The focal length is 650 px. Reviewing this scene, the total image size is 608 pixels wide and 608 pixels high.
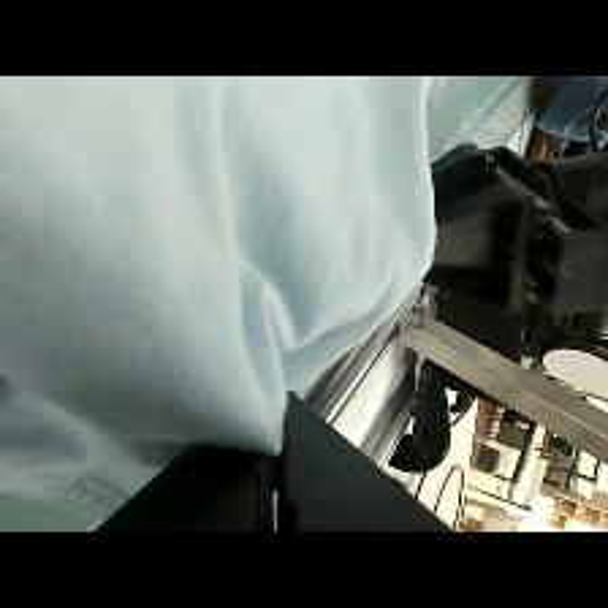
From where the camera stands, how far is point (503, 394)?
1.395ft

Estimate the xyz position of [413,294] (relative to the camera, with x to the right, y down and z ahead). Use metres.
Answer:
(0.098, -0.015, 0.491)

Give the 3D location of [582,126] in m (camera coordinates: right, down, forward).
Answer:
(0.321, -0.203, 0.701)

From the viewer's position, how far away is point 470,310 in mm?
535

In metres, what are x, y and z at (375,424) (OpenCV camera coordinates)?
(0.074, 0.088, 0.518)

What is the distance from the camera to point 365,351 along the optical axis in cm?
42.8

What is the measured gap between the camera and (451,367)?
0.456 metres

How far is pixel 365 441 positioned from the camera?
50.2 centimetres

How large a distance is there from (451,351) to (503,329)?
9.1 cm

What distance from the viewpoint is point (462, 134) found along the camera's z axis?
1.705 feet

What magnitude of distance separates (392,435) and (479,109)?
11.22 inches

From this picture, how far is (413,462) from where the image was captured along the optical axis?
24.25 inches

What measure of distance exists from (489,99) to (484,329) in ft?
0.673

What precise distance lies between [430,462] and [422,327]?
8.24 inches

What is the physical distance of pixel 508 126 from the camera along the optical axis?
657 millimetres

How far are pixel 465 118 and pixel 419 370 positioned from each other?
21.2cm

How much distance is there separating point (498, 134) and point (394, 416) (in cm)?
29.2

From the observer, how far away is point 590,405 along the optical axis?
1.294ft
